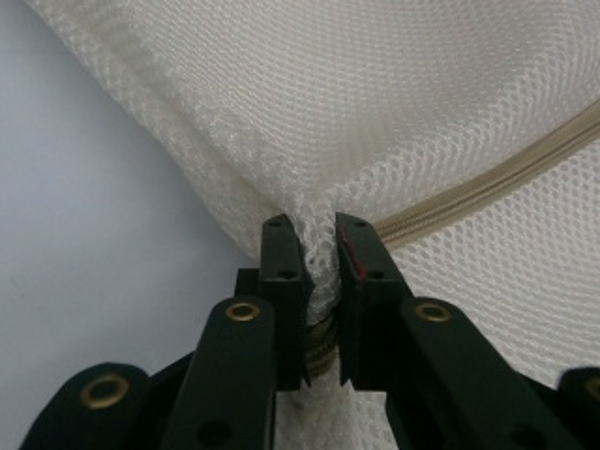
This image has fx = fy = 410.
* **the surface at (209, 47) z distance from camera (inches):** 6.4
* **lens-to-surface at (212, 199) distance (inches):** 4.5
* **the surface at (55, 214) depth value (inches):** 5.0
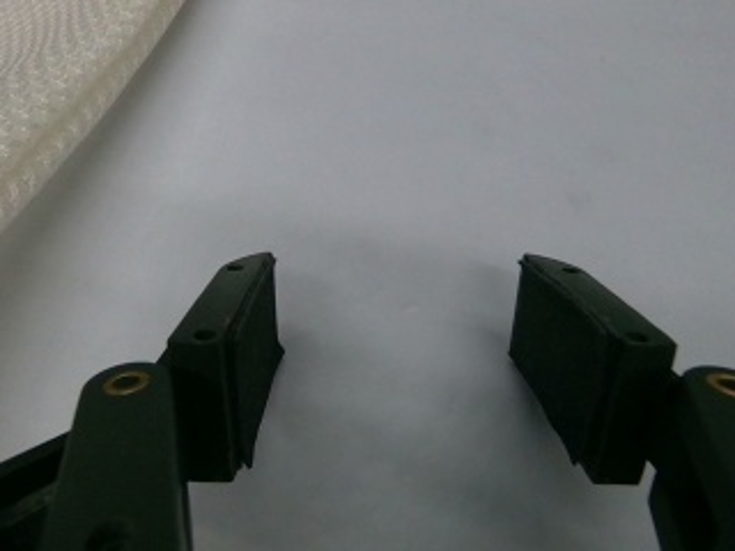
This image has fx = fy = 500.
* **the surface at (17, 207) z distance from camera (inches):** 4.6
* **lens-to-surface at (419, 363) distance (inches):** 4.3
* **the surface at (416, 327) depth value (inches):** 4.5
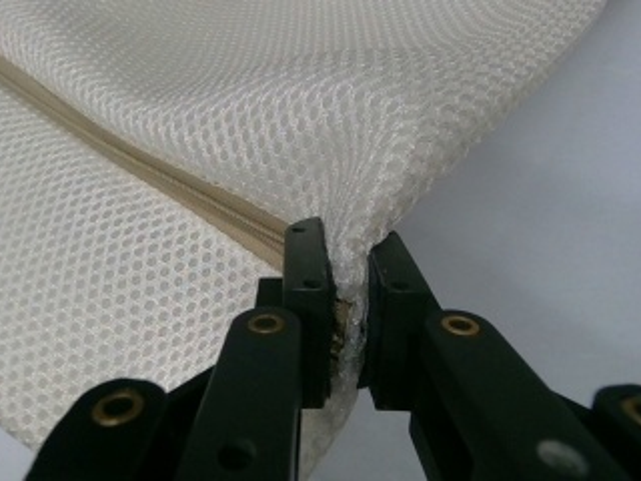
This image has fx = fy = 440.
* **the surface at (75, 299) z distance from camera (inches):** 5.6
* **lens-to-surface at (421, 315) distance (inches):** 3.0
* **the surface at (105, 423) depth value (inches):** 2.1
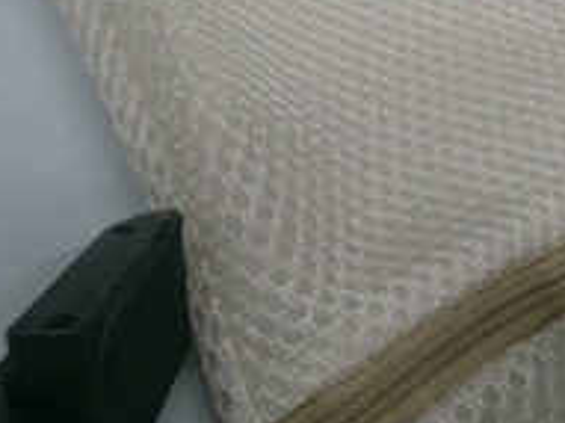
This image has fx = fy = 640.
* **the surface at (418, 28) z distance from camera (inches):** 5.6
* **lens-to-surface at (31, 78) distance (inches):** 5.0
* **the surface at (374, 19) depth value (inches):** 5.5
